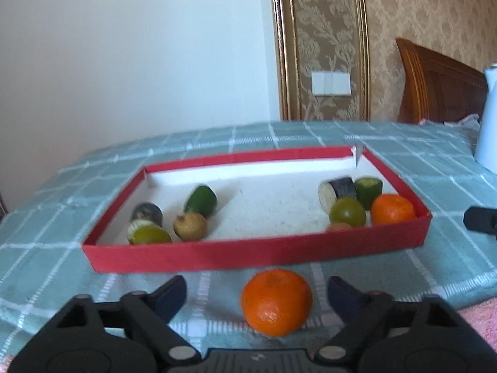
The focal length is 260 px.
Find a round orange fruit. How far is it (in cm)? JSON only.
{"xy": [277, 299], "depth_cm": 13.6}
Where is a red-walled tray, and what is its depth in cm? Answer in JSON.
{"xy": [107, 256], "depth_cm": 19.1}
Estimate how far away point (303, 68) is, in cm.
78.6
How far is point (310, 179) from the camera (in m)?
0.332
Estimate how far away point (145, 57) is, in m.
0.683
